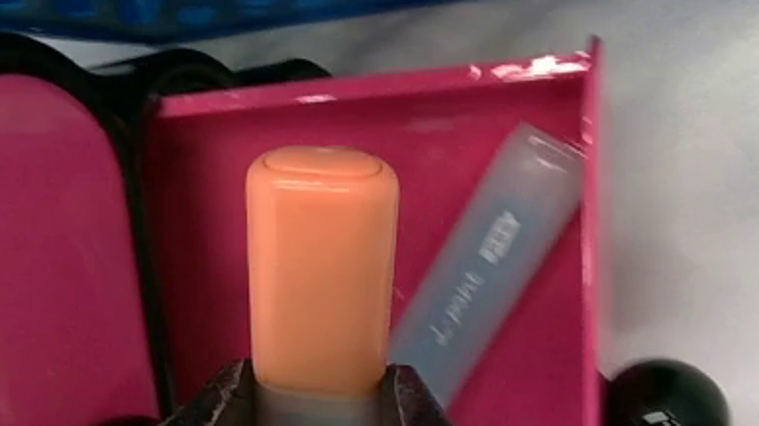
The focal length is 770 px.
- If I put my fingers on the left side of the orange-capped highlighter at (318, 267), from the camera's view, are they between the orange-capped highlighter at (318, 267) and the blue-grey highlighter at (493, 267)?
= no
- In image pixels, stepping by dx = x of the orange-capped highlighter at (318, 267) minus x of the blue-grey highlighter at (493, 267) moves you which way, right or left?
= left
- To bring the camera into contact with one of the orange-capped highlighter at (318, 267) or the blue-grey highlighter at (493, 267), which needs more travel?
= the blue-grey highlighter
